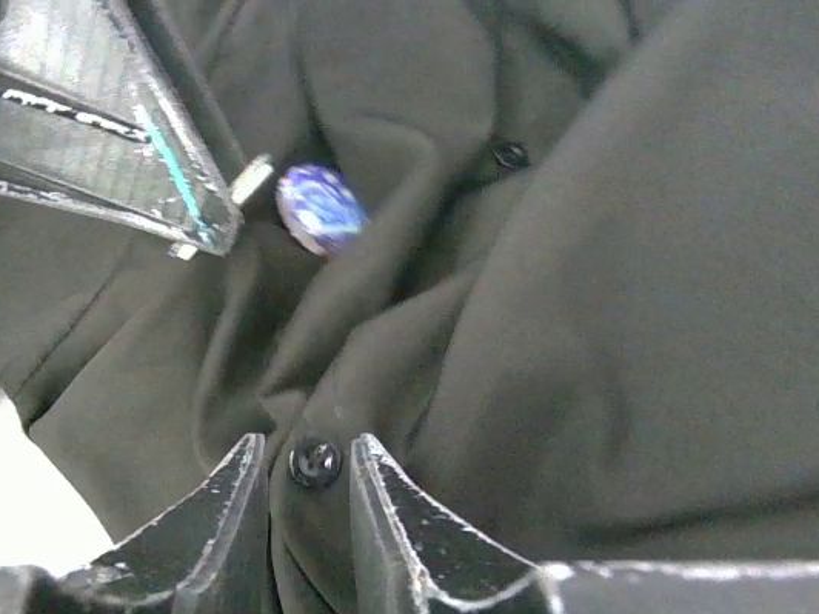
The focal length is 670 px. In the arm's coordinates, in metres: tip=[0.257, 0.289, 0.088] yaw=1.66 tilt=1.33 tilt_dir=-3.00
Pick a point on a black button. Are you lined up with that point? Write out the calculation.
Black button: pixel (316, 454)
Spot straight below the gripper: (336, 481)
Error right in the picture ≈ -0.005 m
Error up in the picture ≈ 0.008 m
Picture right, in the arm's axes = (cos(yaw), sin(yaw)) = (cos(1.66), sin(1.66)) = (-0.089, 0.996)
Picture up, in the arm's axes = (-sin(yaw), cos(yaw)) = (-0.996, -0.089)
Move = error right × picture right + error up × picture up = -0.005 × (-0.089, 0.996) + 0.008 × (-0.996, -0.089) = (-0.008, -0.006) m
Goal = tip + move = (0.257, 0.289) + (-0.008, -0.006) = (0.249, 0.283) m
Distance to move = √((-0.008)² + (-0.006)²) = 0.010 m
Lined up (within 0.02 m)? 0.010 < 0.02, so yes
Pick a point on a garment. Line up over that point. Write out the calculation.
Garment: pixel (638, 331)
Spot straight below the gripper: (336, 481)
Error right in the picture ≈ 0.081 m
Error up in the picture ≈ 0.034 m
Picture right, in the arm's axes = (cos(yaw), sin(yaw)) = (cos(1.66), sin(1.66)) = (-0.089, 0.996)
Picture up, in the arm's axes = (-sin(yaw), cos(yaw)) = (-0.996, -0.089)
Move = error right × picture right + error up × picture up = 0.081 × (-0.089, 0.996) + 0.034 × (-0.996, -0.089) = (-0.041, 0.078) m
Goal = tip + move = (0.257, 0.289) + (-0.041, 0.078) = (0.216, 0.367) m
Distance to move = √((-0.041)² + 0.078²) = 0.088 m
Lined up to begin with (within 0.02 m)? 0.088 ≥ 0.02, so no
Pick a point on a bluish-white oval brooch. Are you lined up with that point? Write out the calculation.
Bluish-white oval brooch: pixel (320, 211)
Spot straight below the gripper: (336, 481)
Error right in the picture ≈ -0.008 m
Error up in the picture ≈ 0.105 m
Picture right, in the arm's axes = (cos(yaw), sin(yaw)) = (cos(1.66), sin(1.66)) = (-0.089, 0.996)
Picture up, in the arm's axes = (-sin(yaw), cos(yaw)) = (-0.996, -0.089)
Move = error right × picture right + error up × picture up = -0.008 × (-0.089, 0.996) + 0.105 × (-0.996, -0.089) = (-0.104, -0.017) m
Goal = tip + move = (0.257, 0.289) + (-0.104, -0.017) = (0.153, 0.272) m
Distance to move = √((-0.104)² + (-0.017)²) = 0.105 m
Lined up (within 0.02 m)? 0.105 ≥ 0.02, so no
